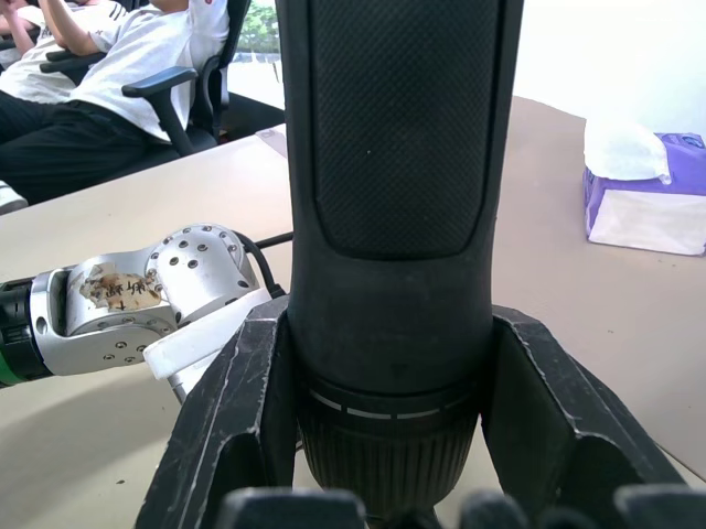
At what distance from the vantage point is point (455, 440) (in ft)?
0.27

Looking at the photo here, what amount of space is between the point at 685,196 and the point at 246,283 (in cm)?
36.0

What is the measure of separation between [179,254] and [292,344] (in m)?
0.17

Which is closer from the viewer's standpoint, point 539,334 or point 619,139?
point 539,334

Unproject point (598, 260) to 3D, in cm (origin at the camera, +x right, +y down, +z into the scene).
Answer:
(22.3, 0.0, 38.4)

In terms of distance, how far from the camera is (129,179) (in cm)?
58.1

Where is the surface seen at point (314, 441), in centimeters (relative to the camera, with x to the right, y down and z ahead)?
(-0.7, 3.6, 8.6)

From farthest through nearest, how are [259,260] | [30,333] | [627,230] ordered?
[627,230]
[259,260]
[30,333]

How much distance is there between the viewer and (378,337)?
68 millimetres

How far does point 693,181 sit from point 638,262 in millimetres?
81

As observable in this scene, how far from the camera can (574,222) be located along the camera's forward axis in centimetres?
43.5

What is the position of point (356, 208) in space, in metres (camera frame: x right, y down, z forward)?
(0.001, -0.007, 0.061)

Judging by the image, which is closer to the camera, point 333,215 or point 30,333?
point 333,215

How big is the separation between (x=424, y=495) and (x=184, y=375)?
0.408 feet

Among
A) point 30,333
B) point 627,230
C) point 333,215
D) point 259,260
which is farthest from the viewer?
point 627,230

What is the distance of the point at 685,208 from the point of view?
356mm

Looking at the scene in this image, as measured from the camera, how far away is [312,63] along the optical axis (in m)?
0.06

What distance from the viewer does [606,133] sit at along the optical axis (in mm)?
431

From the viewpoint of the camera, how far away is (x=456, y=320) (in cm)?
6.9

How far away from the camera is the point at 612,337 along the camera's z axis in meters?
0.32

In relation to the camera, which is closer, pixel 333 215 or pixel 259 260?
pixel 333 215
